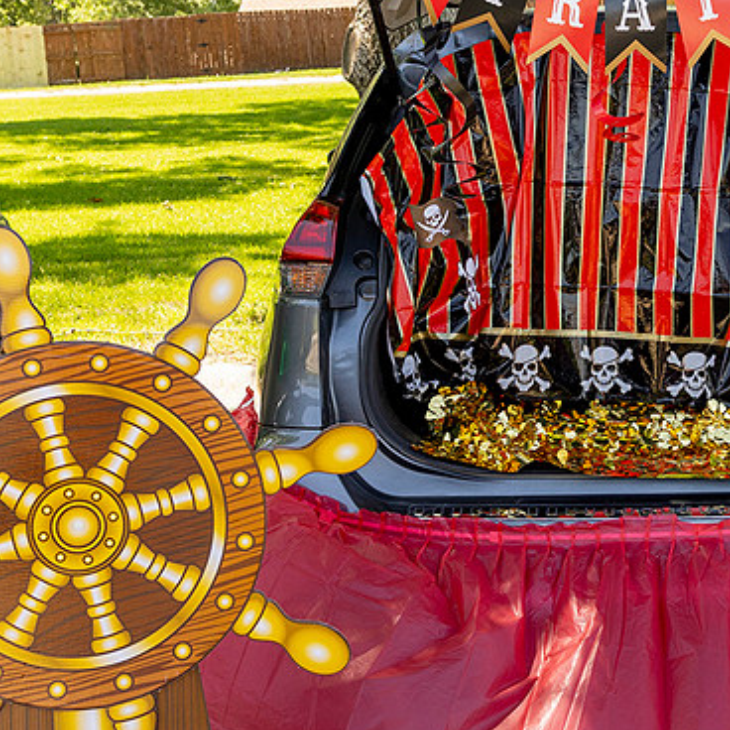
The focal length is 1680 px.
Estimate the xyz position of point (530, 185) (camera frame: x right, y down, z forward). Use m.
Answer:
(0.44, -0.48, 4.46)

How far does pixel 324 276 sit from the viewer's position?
3799 millimetres

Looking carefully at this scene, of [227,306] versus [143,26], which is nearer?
[227,306]

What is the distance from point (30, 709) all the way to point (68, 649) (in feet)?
0.66

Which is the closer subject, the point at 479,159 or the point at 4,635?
the point at 4,635

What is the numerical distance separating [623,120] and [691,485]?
133 centimetres

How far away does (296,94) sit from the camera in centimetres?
3146

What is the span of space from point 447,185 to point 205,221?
28.1ft

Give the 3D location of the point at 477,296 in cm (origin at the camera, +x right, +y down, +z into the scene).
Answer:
(30, -18, 445)

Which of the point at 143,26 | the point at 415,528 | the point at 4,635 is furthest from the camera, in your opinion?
the point at 143,26

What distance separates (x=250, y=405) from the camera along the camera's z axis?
15.4ft

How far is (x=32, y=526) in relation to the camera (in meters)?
2.79

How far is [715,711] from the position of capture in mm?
3138

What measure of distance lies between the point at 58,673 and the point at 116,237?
9549 millimetres

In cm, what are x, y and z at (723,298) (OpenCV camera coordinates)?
(95, -18, 442)

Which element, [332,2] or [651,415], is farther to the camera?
[332,2]

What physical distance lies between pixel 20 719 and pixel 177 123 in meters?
22.1

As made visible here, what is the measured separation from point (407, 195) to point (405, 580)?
121 cm

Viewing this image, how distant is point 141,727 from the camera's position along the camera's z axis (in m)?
2.90

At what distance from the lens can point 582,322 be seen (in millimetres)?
4470

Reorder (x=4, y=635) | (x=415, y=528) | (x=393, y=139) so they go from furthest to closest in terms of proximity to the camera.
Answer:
(x=393, y=139), (x=415, y=528), (x=4, y=635)

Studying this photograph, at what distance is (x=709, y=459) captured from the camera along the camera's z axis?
156 inches

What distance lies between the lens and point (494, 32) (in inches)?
154
